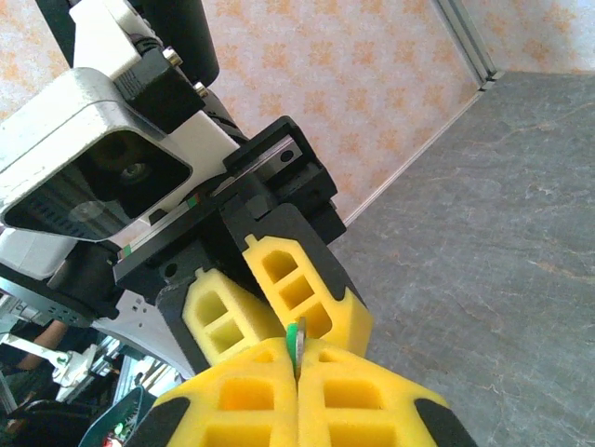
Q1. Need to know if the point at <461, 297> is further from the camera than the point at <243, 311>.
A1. yes

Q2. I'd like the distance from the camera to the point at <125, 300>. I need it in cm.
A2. 47.1 cm

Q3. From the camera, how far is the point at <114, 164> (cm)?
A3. 9.7 cm

